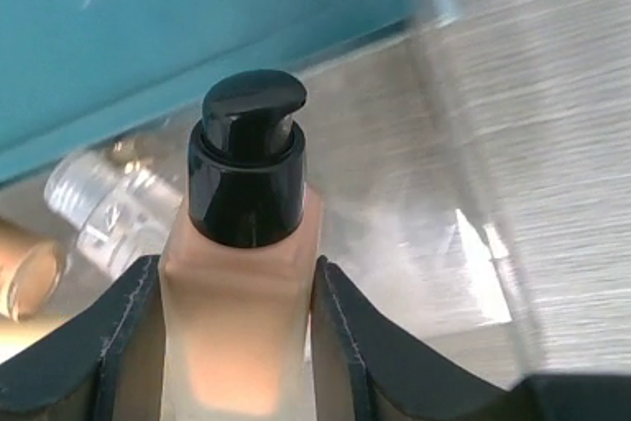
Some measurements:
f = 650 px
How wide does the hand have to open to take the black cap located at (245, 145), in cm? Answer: 2.2 cm
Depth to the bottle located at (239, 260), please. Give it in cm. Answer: 13.1 cm
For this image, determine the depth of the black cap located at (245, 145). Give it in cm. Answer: 11.6 cm
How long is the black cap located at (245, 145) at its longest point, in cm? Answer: 3.5 cm
